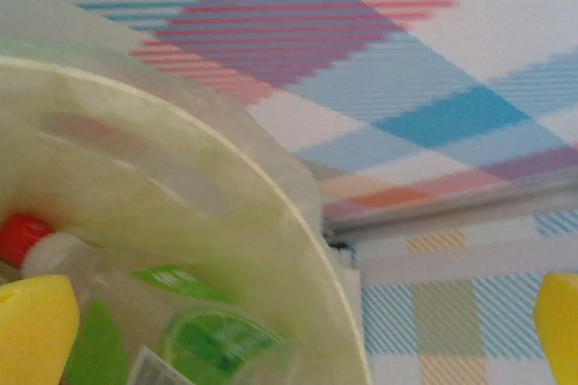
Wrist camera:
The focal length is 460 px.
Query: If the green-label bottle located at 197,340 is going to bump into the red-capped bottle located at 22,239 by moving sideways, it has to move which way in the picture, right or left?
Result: left
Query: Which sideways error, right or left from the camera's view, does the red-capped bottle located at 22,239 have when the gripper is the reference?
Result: left
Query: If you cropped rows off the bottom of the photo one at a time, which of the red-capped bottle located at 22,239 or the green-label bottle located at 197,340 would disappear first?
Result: the green-label bottle
